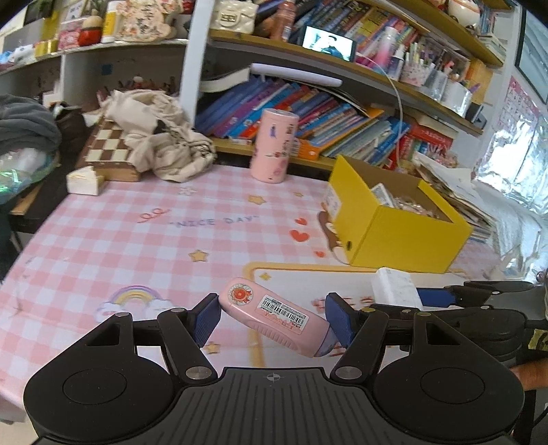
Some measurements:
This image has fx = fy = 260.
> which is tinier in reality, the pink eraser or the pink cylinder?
pink eraser
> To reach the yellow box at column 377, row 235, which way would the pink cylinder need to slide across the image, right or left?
right
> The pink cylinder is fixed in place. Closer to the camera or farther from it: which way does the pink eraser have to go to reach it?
farther
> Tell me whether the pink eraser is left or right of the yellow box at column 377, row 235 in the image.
left
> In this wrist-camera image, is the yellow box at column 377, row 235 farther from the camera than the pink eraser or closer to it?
farther
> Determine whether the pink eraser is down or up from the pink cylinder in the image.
down
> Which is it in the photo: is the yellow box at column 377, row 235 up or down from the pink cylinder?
down
